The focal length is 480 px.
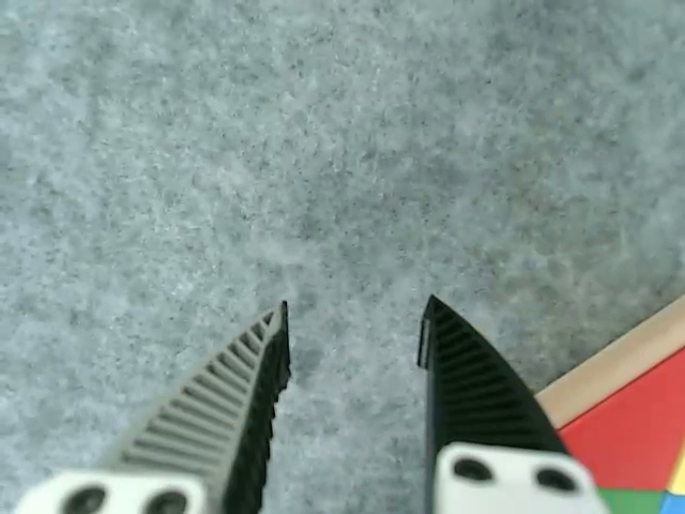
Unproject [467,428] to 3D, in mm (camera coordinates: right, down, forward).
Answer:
(22, 30, 84)

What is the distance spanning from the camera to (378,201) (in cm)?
14.9

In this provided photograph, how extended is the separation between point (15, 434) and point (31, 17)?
128mm

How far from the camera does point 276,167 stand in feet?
0.469

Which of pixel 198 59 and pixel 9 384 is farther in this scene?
pixel 9 384

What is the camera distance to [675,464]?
173mm

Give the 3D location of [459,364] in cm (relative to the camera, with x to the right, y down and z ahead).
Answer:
(2.5, 2.2, 10.2)

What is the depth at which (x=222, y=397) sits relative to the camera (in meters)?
0.093

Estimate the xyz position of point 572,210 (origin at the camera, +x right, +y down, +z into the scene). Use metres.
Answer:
(0.074, -0.015, 0.155)

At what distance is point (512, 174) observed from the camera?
151 millimetres

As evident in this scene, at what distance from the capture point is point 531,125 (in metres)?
0.147

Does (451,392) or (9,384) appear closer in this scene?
(451,392)

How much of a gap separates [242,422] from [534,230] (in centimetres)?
11.2

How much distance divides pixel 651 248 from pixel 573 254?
0.089 feet

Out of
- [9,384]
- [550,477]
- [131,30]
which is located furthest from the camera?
[9,384]

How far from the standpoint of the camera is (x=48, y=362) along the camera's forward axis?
0.154 meters

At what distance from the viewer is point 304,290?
0.154m

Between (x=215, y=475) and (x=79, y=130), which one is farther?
(x=79, y=130)

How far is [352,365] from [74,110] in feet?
0.371

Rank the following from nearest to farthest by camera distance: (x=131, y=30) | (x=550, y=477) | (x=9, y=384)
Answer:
(x=550, y=477) → (x=131, y=30) → (x=9, y=384)

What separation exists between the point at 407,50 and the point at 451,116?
2.3 centimetres

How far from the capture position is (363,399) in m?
0.167
